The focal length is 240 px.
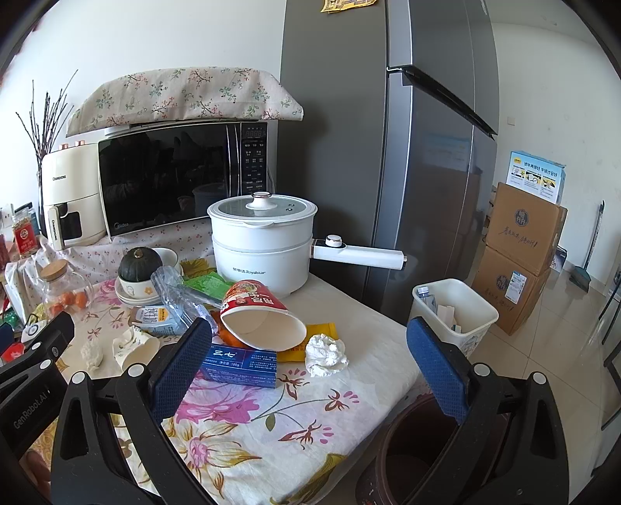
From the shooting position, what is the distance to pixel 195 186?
54.7 centimetres

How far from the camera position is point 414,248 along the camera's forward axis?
60.6 centimetres

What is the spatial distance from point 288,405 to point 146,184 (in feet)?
1.836

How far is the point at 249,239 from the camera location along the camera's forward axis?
16.82 inches

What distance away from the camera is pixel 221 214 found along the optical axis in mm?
440

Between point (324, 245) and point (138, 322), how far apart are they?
0.419m

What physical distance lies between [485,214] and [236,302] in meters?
1.244

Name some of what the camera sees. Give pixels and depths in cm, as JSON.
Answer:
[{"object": "grey fridge", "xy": [388, 155], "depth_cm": 49.3}, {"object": "red noodle cup", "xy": [259, 316], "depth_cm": 39.4}, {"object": "white trash bin", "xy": [478, 310], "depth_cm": 59.2}, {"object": "balled-up white tissue", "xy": [325, 353], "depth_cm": 33.0}, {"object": "white electric pot", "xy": [262, 243], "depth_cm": 43.2}, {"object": "blue box", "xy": [240, 363], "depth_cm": 28.0}]

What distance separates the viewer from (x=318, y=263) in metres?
0.825

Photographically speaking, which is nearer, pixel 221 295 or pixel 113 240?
pixel 221 295

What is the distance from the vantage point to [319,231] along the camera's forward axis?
0.788 metres

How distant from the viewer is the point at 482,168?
75.8 cm

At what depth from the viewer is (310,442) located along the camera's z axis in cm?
22.7

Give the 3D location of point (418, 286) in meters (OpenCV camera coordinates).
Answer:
(0.315, 0.094, 0.646)

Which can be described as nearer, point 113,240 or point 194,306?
point 194,306

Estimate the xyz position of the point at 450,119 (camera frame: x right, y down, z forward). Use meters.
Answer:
(0.386, -0.370, 0.499)

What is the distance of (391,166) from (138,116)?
0.590 meters

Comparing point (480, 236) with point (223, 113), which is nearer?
point (223, 113)
